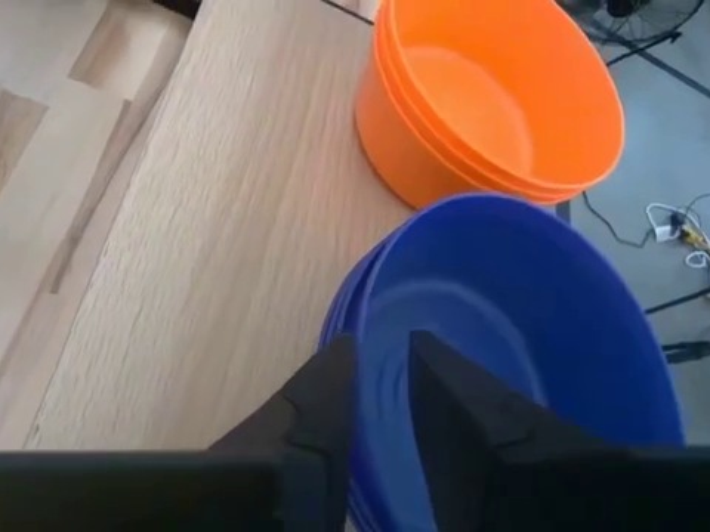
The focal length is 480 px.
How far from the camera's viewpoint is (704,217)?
7.269 feet

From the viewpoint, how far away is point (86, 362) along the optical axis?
142mm

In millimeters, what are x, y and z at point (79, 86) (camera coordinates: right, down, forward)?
(-191, -124, 326)

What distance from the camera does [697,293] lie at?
1972 mm

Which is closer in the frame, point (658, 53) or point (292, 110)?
point (292, 110)

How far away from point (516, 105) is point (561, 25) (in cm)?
4.0

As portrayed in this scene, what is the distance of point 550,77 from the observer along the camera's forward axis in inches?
9.35

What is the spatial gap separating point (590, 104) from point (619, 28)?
245.5cm

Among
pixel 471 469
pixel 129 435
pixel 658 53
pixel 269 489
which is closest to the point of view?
pixel 269 489

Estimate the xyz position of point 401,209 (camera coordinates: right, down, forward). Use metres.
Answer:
(0.021, -0.025, 0.215)

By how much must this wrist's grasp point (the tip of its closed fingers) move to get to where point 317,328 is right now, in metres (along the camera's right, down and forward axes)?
(-0.021, 0.003, 0.067)

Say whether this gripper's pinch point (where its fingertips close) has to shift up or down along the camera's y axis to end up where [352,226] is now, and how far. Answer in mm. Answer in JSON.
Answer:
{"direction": "up", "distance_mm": 36}

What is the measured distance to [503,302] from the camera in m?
0.185

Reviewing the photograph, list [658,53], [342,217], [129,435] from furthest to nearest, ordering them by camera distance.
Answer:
[658,53], [342,217], [129,435]

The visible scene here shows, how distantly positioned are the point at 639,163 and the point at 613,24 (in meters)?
0.638

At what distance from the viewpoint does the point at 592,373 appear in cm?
17.7

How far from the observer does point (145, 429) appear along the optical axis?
141mm

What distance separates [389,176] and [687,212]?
2458mm

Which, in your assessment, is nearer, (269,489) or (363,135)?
(269,489)

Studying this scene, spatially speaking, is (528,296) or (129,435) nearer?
(129,435)

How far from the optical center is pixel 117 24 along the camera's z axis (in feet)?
1.166

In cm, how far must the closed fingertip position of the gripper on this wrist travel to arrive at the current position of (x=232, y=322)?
7.4

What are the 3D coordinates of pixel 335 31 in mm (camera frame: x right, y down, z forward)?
(-10, -116, 239)

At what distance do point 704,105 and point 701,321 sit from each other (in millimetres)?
1330

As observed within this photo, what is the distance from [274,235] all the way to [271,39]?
3.91 inches

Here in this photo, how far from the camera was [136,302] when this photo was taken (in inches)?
6.07

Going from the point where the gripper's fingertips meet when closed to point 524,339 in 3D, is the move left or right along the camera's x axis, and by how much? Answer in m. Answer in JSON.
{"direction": "right", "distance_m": 0.058}
